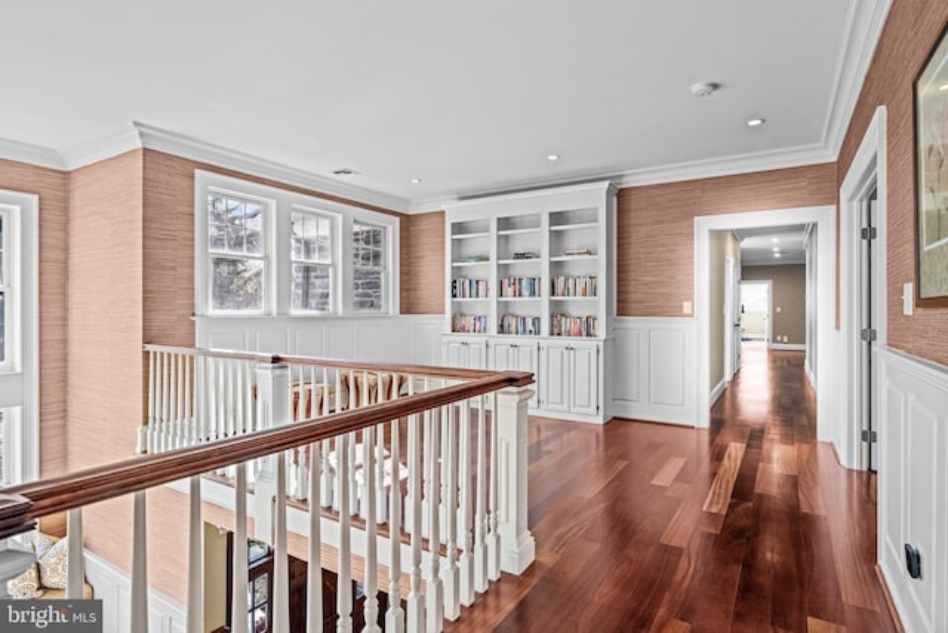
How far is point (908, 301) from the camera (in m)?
1.989
